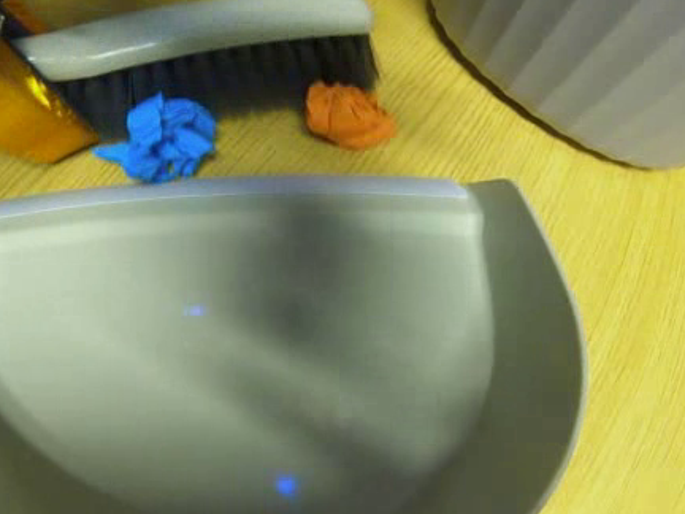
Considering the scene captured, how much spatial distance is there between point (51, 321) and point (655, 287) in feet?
0.871

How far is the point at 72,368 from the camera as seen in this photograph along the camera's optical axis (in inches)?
5.71

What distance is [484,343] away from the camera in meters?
0.169

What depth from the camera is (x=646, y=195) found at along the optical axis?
0.786 feet

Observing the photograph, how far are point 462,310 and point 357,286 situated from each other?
3.8 cm

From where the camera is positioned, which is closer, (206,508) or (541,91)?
(206,508)

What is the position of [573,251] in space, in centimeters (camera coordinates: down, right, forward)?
(-0.8, 10.7, 22.0)

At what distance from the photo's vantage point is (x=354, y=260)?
0.174 metres

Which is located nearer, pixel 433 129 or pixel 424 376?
pixel 424 376

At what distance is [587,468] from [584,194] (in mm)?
143

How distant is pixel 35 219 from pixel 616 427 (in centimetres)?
25.5

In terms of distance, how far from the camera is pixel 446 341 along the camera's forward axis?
0.553 ft

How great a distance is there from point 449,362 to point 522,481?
5.6 cm

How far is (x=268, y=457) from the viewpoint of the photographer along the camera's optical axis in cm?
14.4

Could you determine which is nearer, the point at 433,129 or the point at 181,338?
the point at 181,338

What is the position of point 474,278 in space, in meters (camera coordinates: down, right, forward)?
(0.007, 0.048, 0.179)

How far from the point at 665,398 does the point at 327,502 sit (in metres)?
0.173

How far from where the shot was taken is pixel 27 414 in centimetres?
13.4

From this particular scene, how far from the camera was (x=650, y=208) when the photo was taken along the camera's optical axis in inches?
9.33

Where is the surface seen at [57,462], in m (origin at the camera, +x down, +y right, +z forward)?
(0.071, -0.089, 0.129)

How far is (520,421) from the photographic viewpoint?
138 mm
